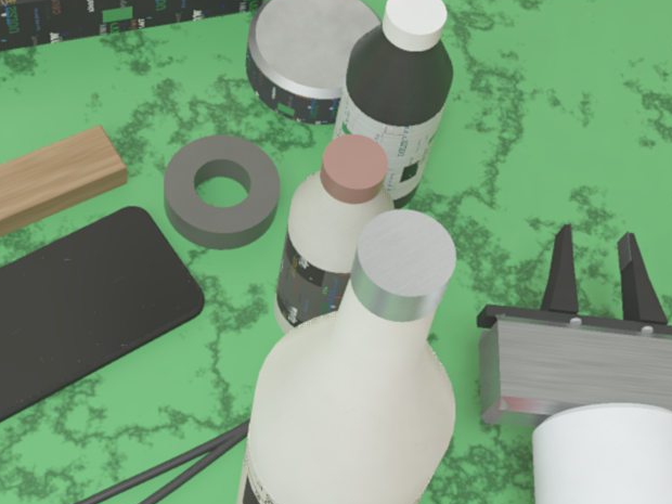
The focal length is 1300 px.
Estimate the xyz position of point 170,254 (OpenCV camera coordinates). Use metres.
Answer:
(-0.090, 0.001, 0.712)

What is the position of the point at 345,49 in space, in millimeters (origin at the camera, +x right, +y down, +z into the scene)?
(5, -120, 762)

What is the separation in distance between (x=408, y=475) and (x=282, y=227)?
0.954 ft

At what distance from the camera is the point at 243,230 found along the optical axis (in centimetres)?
71.2

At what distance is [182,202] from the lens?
2.350ft

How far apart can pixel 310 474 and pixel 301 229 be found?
17.5cm

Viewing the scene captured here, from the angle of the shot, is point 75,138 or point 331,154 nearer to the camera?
point 331,154

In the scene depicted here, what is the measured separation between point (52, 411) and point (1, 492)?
0.048 metres

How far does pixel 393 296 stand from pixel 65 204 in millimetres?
380

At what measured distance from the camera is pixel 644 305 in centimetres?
58.1

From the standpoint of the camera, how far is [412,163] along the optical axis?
0.710 m

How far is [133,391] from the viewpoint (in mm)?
678

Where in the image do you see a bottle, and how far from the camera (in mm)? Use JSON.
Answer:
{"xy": [328, 229], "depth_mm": 606}

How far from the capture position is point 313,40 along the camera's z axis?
76.3cm

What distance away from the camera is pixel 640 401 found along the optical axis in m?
0.554

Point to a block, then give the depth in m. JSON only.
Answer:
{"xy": [41, 183], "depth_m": 0.711}

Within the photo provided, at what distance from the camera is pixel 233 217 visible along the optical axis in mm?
715
